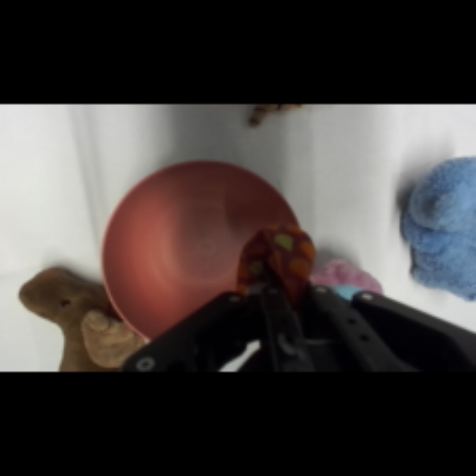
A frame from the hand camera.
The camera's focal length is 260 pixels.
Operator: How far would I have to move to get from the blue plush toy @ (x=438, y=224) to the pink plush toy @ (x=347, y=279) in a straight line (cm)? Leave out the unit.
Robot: 9.5
